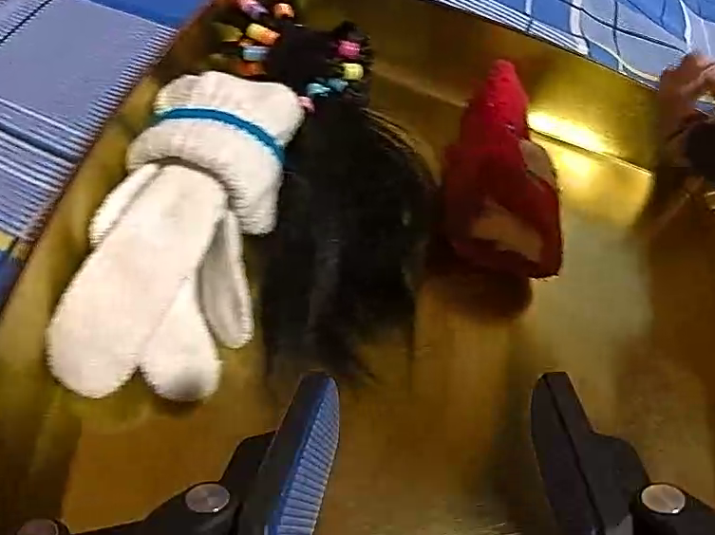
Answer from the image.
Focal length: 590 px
### If someone blew on the red plush from the side facing the middle of the photo, which way would it drift in the image, right or left?
Right.

### If the camera rolled a half turn around its lens axis, which side of the image would the red plush be on, left or right?
Left.

